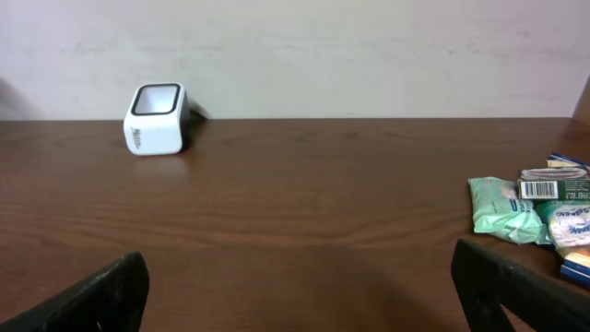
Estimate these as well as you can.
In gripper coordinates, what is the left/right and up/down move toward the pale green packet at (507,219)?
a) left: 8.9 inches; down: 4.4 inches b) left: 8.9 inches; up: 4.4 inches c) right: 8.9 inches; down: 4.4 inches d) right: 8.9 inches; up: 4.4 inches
c)
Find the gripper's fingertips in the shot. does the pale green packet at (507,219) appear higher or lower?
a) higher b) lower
a)
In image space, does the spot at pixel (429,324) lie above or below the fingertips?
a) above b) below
b)
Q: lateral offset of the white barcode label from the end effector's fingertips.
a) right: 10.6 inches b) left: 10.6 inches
a)
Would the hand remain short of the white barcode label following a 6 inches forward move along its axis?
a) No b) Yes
b)
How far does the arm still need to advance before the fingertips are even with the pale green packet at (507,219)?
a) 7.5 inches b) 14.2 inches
a)
